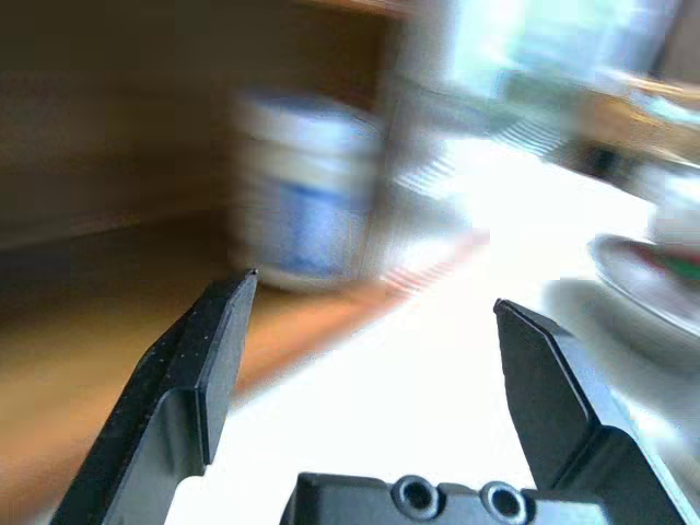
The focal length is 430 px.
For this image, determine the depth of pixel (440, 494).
6.2 cm.
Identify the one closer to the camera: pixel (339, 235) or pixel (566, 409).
Pixel (566, 409).
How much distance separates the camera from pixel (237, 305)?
9.5 cm.
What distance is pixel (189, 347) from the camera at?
7.6 cm.
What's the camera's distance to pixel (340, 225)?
22.8 cm.
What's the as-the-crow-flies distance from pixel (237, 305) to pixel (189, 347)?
2.0 cm.
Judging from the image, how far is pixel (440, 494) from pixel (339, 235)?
17.8 cm.
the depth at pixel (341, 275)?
25.2 cm.
